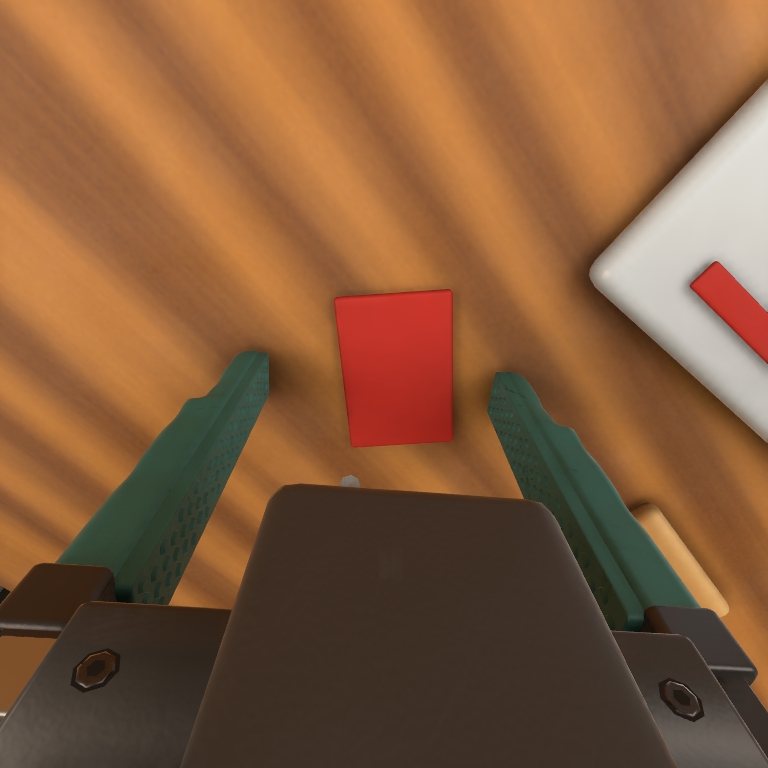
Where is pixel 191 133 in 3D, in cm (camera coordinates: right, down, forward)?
(-5.6, -7.3, 13.4)

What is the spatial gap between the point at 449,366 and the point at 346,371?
0.121ft

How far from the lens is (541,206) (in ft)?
0.47

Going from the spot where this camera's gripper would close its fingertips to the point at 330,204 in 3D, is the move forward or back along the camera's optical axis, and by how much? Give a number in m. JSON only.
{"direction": "back", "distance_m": 0.026}

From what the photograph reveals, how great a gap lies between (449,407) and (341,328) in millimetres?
50

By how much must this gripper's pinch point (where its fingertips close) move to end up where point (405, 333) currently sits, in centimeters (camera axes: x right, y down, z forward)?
(0.8, -1.7, -1.0)

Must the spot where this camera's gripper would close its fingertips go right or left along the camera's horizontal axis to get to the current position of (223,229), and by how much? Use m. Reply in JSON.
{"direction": "left", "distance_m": 0.050}

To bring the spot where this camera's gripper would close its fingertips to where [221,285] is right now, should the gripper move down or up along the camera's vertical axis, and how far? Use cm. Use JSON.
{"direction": "up", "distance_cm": 3.2}

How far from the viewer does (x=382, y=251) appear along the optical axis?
149 mm

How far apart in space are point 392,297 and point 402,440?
5.6 centimetres

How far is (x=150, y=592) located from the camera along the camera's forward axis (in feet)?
0.26

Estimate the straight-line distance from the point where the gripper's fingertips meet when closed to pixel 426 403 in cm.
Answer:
1.9

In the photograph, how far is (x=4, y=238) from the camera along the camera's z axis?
147 mm

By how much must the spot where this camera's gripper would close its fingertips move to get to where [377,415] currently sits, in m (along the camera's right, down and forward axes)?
(-0.001, 0.012, 0.004)

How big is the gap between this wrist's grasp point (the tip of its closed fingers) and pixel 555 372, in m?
0.06

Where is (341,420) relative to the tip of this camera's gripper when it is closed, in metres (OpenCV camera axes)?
(-0.015, 0.014, 0.008)

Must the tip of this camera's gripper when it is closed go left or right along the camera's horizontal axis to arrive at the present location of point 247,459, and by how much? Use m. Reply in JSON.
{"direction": "left", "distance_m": 0.054}

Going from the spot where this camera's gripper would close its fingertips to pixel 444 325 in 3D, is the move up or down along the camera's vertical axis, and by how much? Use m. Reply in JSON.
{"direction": "up", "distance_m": 0.020}

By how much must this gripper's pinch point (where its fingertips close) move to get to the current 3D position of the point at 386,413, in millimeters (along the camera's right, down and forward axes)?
(2, 11, 4)

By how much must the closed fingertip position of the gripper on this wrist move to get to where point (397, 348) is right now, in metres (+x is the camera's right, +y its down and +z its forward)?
(0.006, -0.012, -0.008)
